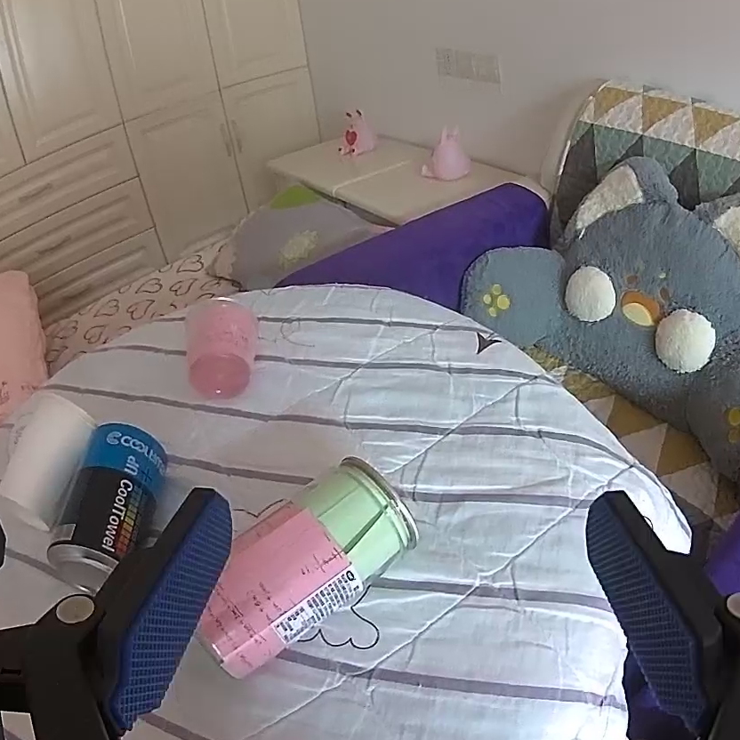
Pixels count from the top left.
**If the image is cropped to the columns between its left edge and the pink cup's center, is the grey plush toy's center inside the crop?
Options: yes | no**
no

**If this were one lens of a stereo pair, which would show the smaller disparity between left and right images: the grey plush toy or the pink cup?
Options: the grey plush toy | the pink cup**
the grey plush toy

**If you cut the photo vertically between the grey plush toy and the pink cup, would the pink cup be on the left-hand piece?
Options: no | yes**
yes

